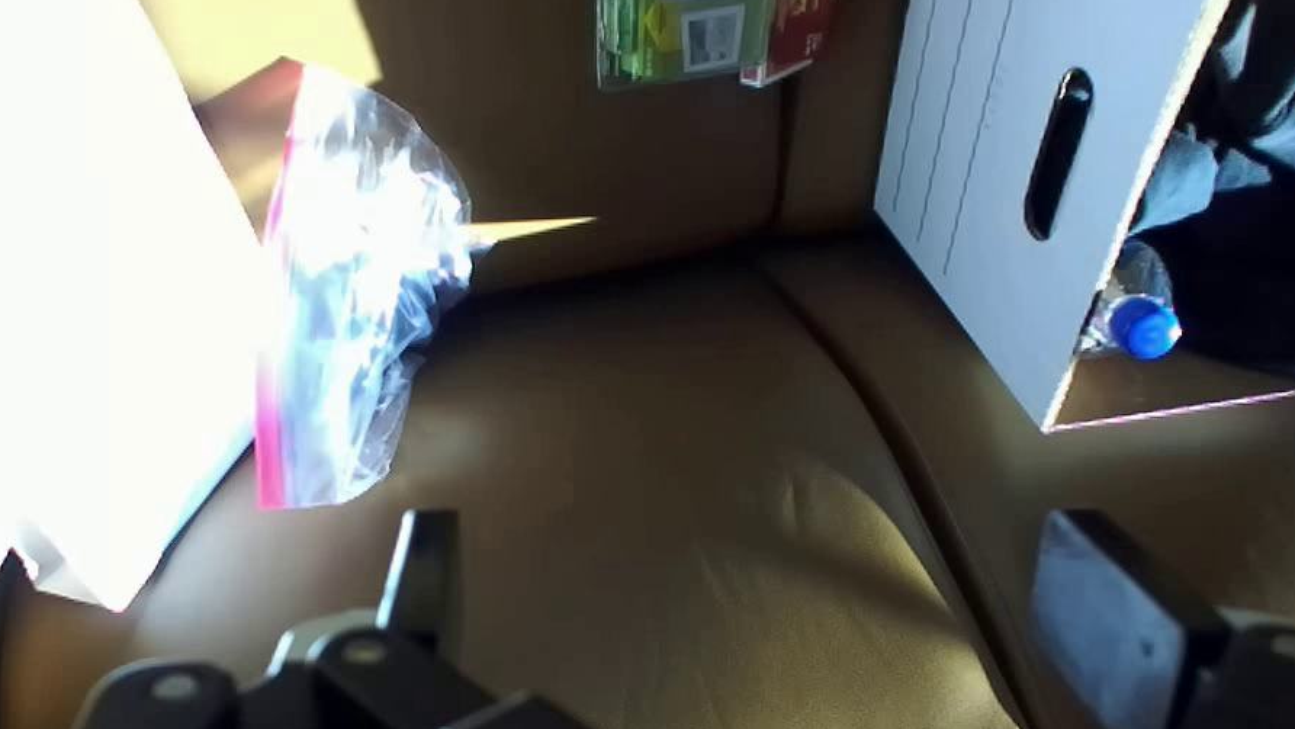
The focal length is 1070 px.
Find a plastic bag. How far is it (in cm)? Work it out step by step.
Position in the image: (349, 298)
Edge pixels: (317, 506), (407, 112)
Size in the image = sqrt((407 - 317)**2 + (506 - 112)**2) = 404 px
Actual size ~ 25.6 cm
Depth = focal length * actual size / size in the image = 1070 * 25.6 / 404 = 67.8 cm
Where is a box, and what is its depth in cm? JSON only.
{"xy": [985, 125], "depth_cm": 66.4}
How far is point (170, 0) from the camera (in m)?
0.59
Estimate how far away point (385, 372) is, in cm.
69.9
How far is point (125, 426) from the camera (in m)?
0.60
